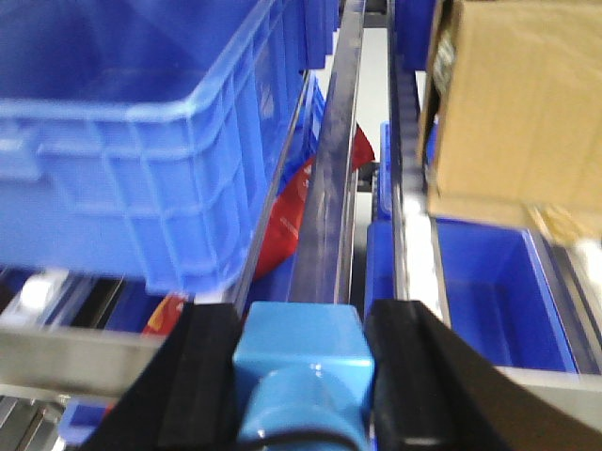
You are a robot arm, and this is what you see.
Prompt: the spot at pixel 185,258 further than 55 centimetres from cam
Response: no

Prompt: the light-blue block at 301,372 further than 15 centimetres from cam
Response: no

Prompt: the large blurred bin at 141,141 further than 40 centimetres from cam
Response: no

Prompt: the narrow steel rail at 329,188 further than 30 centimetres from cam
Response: yes

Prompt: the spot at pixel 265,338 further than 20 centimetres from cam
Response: no

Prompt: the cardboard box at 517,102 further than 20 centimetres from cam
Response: yes

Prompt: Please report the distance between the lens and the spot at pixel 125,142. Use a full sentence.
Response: The camera sees the spot at pixel 125,142 at a depth of 29.7 centimetres.

